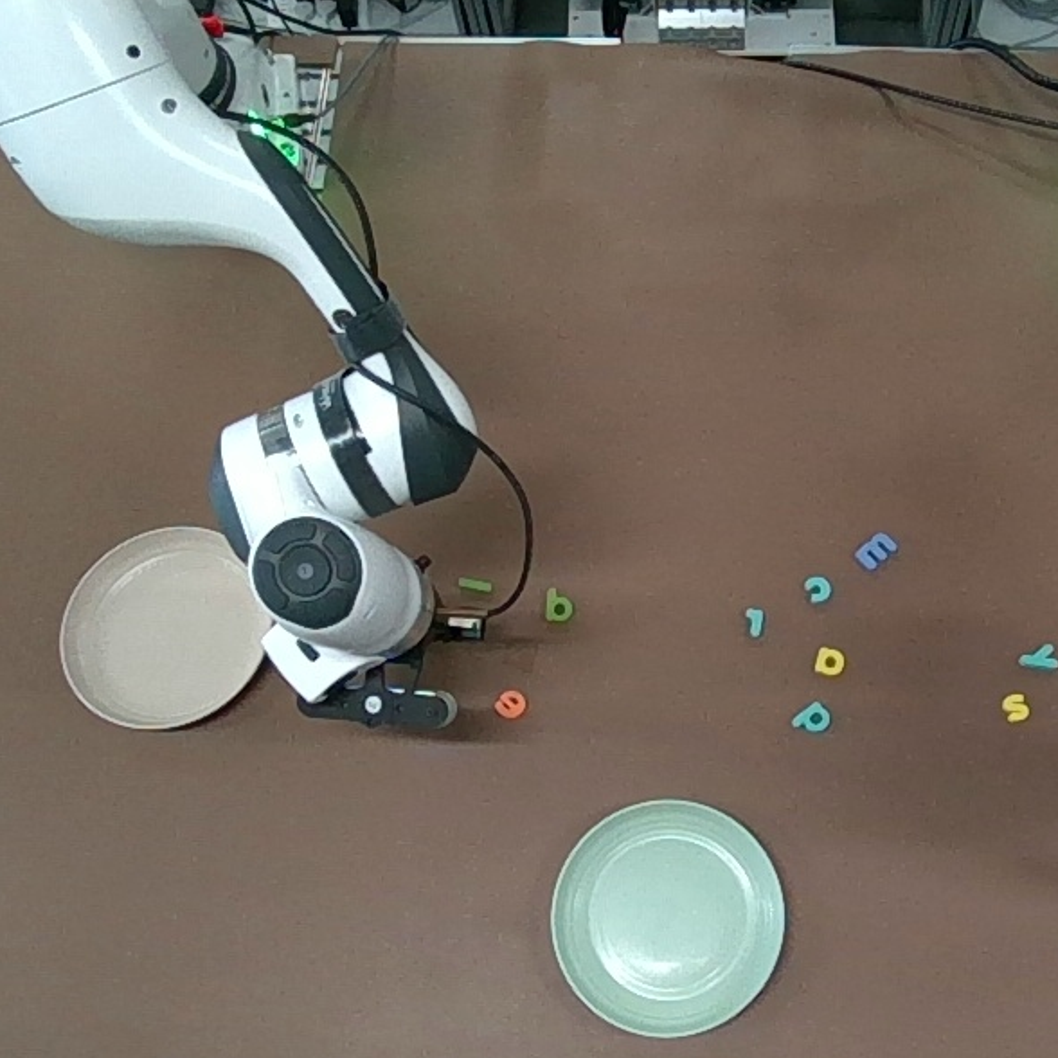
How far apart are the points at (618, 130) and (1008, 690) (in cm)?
74.2
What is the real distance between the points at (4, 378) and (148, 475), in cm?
20.2
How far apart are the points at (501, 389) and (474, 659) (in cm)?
29.2
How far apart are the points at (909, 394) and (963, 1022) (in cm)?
60.8
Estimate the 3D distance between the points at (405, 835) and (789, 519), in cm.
47.3
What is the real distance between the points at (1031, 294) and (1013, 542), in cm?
29.0
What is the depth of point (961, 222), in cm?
126.6
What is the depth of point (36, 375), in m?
1.21
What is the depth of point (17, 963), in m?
1.02
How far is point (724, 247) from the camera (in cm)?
124.4
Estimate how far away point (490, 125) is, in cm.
131.1
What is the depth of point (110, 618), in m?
1.12
